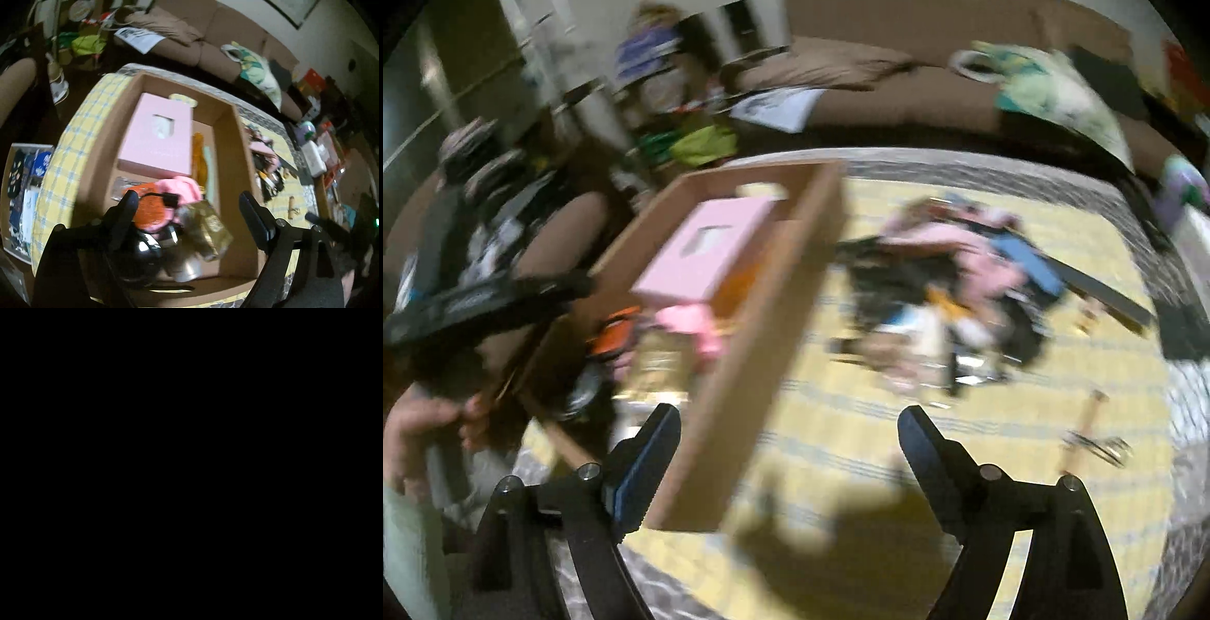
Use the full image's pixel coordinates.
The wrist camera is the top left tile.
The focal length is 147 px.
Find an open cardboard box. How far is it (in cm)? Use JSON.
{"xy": [239, 151], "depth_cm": 26.0}
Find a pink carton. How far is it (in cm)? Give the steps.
Pixel: (156, 137)
Endpoints: (129, 124), (191, 141)
Span in the image = √((191 − 129)² + (141 − 124)²) = 64 px
Physical span ≈ 11.7 cm
Depth = focal length × physical span ÷ span in the image = 147 × 11.7 ÷ 64 = 26.9 cm
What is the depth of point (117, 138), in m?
0.21
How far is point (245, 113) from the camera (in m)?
0.53
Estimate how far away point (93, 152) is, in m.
0.14
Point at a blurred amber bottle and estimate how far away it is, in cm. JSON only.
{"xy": [213, 227], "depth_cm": 16.4}
